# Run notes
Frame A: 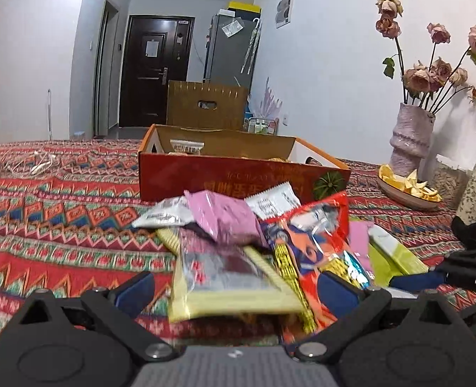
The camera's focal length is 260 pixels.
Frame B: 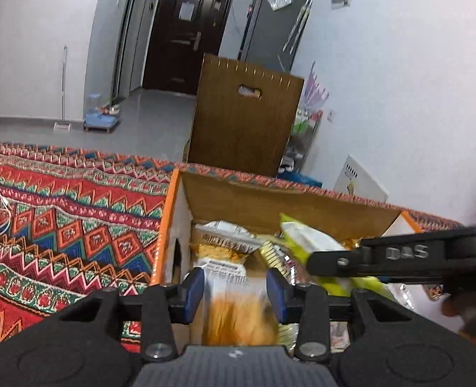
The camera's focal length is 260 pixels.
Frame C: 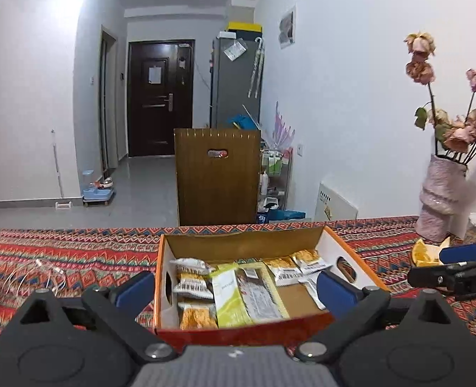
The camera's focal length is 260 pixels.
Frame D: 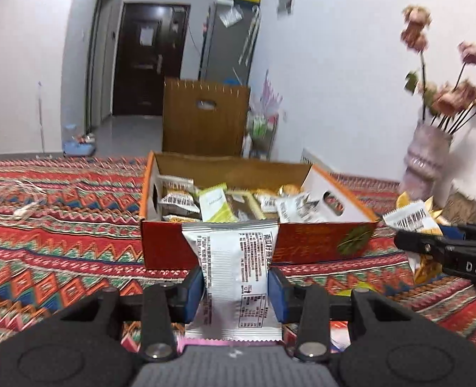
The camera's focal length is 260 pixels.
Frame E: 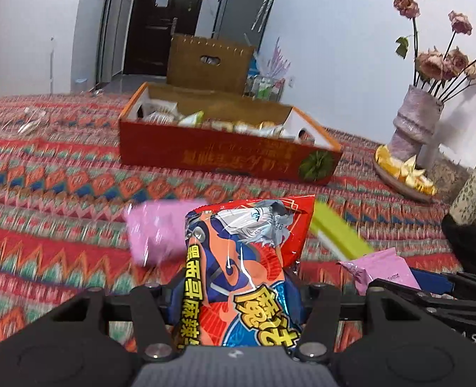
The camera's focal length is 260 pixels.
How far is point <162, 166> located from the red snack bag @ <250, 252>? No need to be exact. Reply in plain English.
About 0.25 m apart.

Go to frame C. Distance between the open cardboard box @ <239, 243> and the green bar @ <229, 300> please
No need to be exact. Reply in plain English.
roughly 0.15 m

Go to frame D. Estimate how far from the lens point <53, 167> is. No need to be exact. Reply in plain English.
Maybe 0.49 m.

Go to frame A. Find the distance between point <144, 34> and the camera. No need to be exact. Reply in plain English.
About 3.80 m from the camera.

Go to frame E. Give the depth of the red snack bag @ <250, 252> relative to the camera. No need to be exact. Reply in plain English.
Somewhere near 0.14 m.

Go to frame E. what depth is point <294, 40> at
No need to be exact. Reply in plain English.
It's roughly 1.83 m from the lens.

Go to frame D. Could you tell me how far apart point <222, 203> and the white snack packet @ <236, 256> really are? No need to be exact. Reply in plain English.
It comes to 0.24 m.

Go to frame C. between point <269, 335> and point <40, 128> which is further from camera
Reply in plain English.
Farther: point <40, 128>

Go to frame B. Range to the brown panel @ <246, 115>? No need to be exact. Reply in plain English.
Depth: 0.95 m.

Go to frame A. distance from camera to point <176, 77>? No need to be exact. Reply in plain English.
Approximately 4.30 m.

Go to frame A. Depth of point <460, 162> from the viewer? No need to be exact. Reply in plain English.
Roughly 0.58 m.

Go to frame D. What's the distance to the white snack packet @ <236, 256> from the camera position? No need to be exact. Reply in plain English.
It's roughly 0.14 m from the lens.

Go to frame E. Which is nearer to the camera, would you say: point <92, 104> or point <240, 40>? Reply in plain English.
Looks like point <92, 104>.

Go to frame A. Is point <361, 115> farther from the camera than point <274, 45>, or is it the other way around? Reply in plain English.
Point <274, 45> is the farther one.

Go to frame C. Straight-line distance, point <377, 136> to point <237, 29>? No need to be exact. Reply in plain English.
Around 2.41 m.

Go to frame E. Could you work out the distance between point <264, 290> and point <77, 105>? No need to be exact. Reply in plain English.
Looks like 0.59 m.

